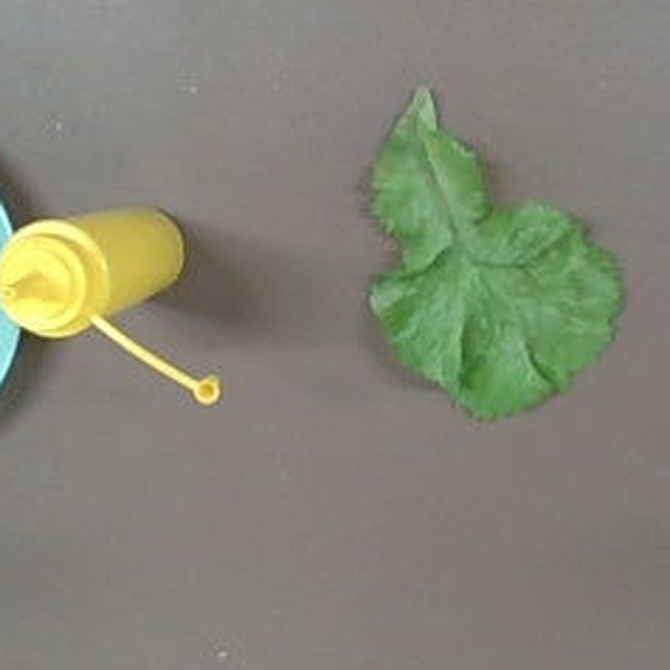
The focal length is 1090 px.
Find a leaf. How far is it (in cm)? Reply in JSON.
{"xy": [502, 302], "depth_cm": 56.6}
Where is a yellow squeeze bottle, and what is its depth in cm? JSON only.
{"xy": [71, 274], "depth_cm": 42.8}
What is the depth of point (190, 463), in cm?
59.6
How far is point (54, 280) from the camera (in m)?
0.427
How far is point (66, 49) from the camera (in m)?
0.563
